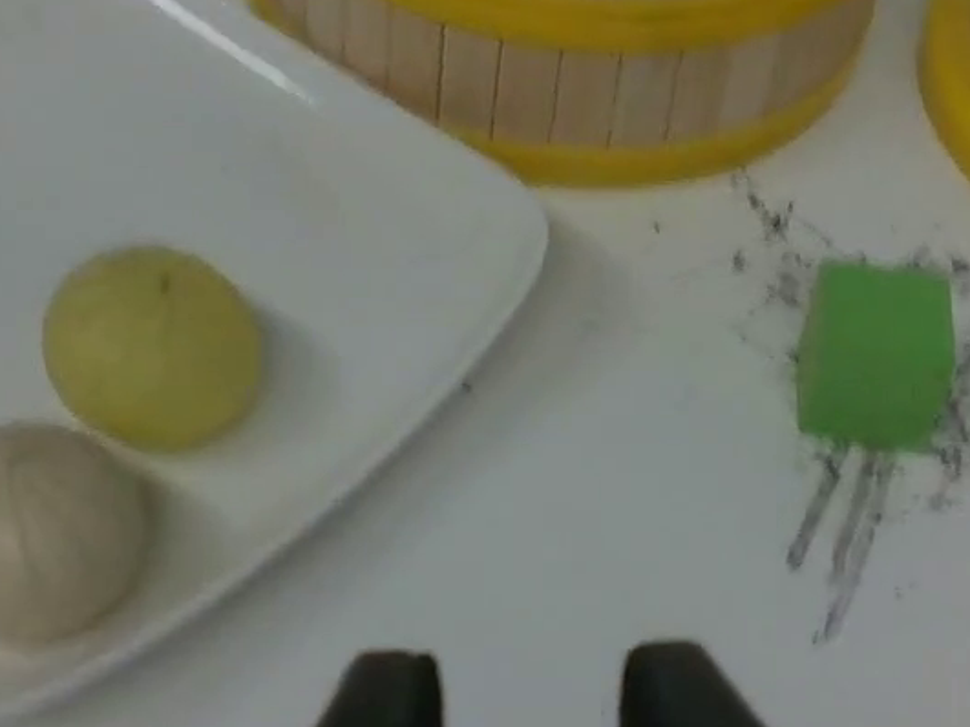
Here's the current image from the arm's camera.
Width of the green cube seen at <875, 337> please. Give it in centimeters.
~4.0 cm
